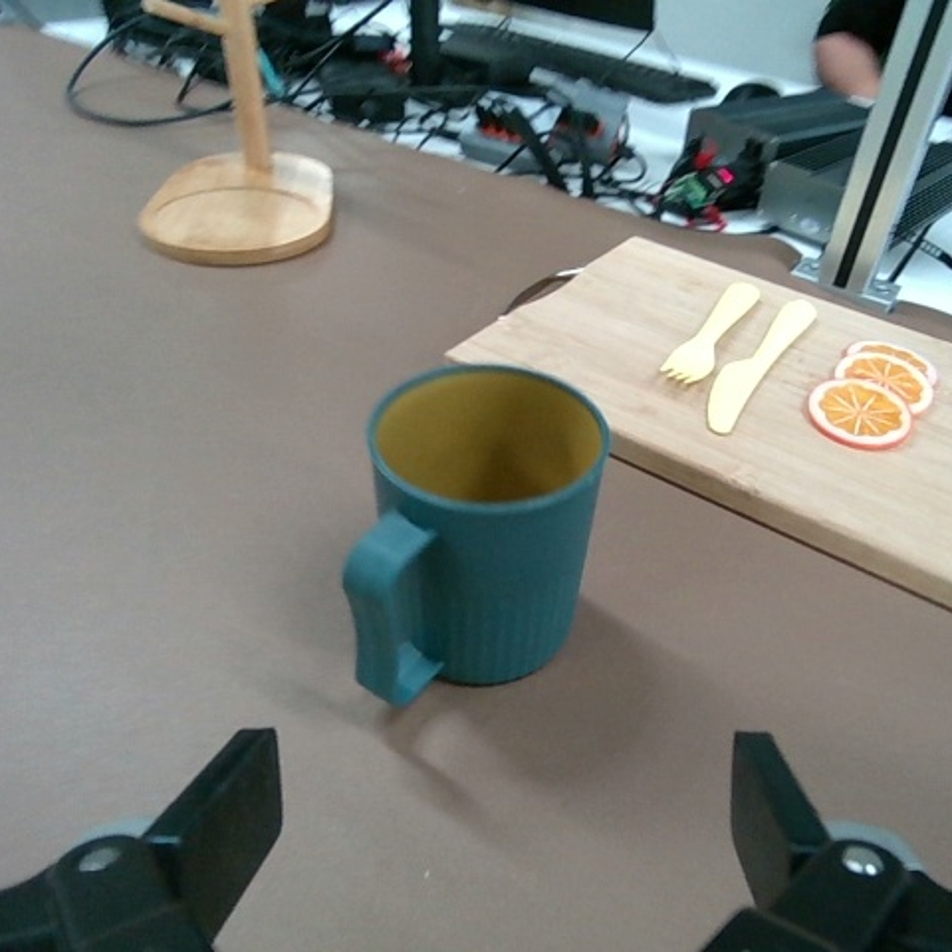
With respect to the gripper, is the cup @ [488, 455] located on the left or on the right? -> left
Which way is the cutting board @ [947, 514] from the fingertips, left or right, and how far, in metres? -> 0.204 to the right
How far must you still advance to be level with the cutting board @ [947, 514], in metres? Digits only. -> 0.217
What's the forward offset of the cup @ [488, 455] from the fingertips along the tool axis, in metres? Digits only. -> 0.155
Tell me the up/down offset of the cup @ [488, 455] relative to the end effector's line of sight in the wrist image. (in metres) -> 0.061 up
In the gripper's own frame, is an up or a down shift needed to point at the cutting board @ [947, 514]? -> up
